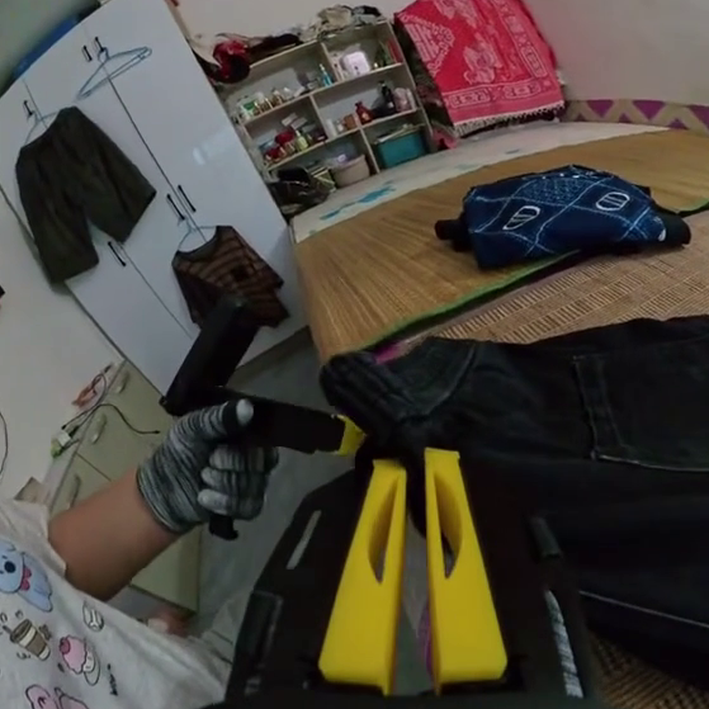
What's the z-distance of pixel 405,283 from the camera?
The camera is 64.3 cm from pixel 405,283.
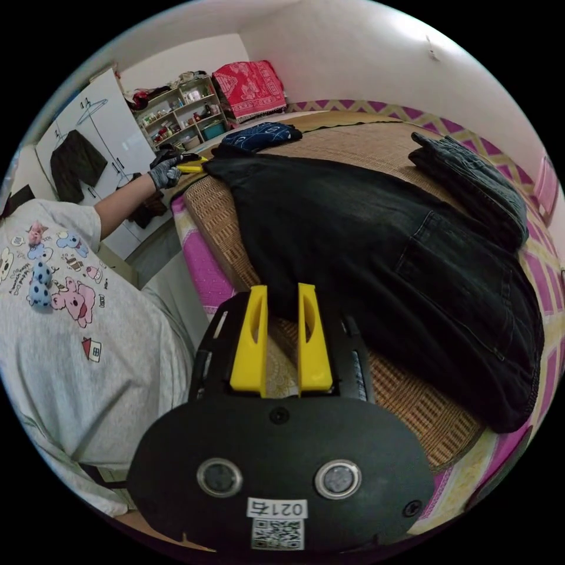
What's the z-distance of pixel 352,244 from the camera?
The camera is 20.2 cm from pixel 352,244.
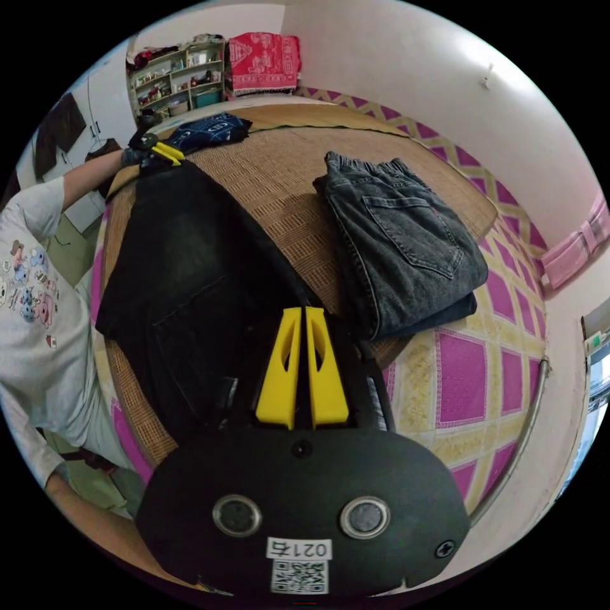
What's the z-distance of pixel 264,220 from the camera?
The camera is 34.3 cm from pixel 264,220.
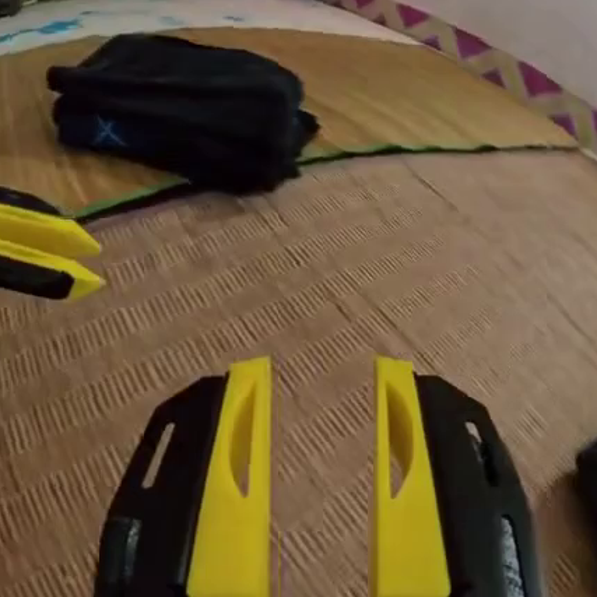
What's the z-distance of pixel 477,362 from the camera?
The camera is 45.9 cm from pixel 477,362.
